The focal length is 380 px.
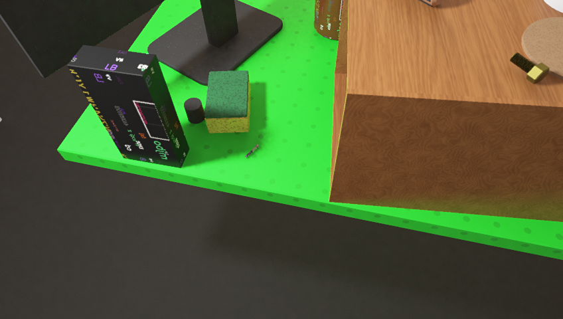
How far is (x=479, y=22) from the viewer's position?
0.408m

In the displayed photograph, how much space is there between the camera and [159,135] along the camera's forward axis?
494 millimetres

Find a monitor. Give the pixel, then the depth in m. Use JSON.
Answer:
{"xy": [175, 48], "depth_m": 0.691}

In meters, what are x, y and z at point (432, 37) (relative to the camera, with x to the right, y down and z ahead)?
(0.156, -0.126, 0.395)

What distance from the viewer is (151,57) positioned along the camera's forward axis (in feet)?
1.392

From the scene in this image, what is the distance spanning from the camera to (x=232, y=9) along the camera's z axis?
0.670 m

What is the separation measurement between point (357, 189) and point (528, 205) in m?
0.209

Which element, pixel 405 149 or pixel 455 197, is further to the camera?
pixel 455 197

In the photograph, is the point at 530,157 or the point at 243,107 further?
the point at 243,107

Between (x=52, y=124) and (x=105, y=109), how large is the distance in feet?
3.788

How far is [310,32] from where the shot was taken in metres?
0.727

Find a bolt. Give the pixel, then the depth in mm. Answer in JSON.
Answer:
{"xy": [530, 68], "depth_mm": 351}

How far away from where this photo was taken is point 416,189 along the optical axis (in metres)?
0.467

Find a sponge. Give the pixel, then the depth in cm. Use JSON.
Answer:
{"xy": [228, 102], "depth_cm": 57.0}

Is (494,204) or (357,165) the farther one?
(494,204)

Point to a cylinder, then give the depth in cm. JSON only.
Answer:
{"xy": [194, 110], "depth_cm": 57.5}

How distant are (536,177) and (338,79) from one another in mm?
327

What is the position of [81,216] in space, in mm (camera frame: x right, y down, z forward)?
(-628, 181, 1206)

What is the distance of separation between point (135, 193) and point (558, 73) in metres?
1.176

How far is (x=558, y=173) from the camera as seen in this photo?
1.352ft

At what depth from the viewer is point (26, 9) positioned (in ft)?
1.395
